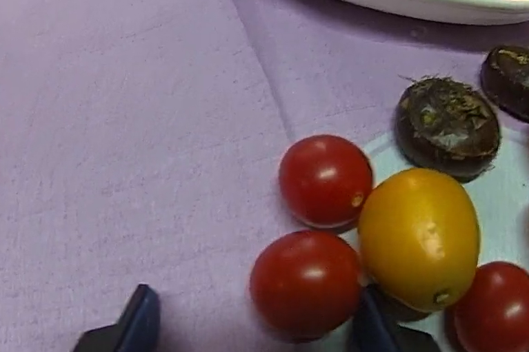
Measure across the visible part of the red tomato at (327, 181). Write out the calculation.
Physical size ≈ 2.8 cm
Opposite edges: (279, 181), (372, 181)
Size in the image = 372 - 279 = 93 px
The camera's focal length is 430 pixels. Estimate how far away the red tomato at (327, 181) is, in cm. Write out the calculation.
Distance from the camera = focal length * physical size / size in the image = 430 * 2.8 / 93 = 12.9 cm
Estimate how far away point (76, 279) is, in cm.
12.8
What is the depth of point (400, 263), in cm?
10.1
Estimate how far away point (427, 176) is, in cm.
11.1
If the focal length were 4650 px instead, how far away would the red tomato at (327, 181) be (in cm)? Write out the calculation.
Distance from the camera = focal length * physical size / size in the image = 4650 * 2.8 / 93 = 140.0 cm
